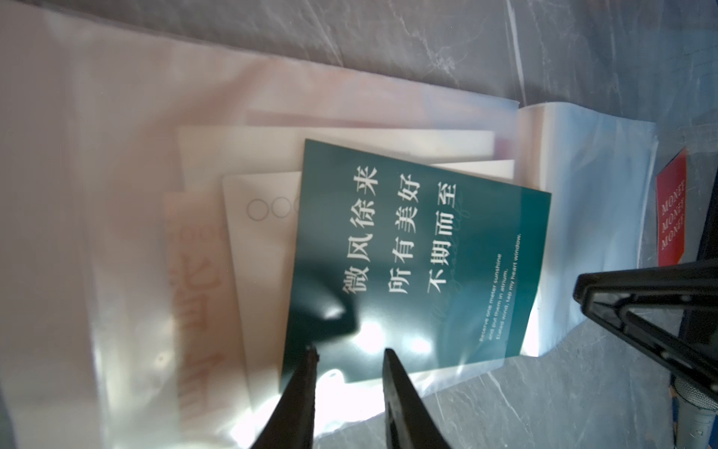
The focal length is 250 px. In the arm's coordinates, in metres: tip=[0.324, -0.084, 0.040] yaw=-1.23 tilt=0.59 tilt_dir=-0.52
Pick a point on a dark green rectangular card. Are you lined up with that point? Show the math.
Dark green rectangular card: pixel (420, 242)
Where the gripper would land: (338, 345)
Gap right in the image ≈ 0.039 m
Gap up in the image ≈ 0.039 m
Image right, in the arm's axes = (cos(yaw), sin(yaw)) = (cos(-1.23), sin(-1.23)) = (0.334, -0.942)
Image up, in the arm's axes = (-sin(yaw), cos(yaw)) = (0.942, 0.334)
Move = gap right × image right + gap up × image up = 0.039 × (0.334, -0.942) + 0.039 × (0.942, 0.334) = (0.050, -0.024) m
New position = tip + move = (0.324, -0.084) + (0.050, -0.024) = (0.374, -0.108) m
Length of the move = √(0.050² + (-0.024)²) = 0.055 m
Lined up (within 0.02 m)? 0.055 ≥ 0.02, so no
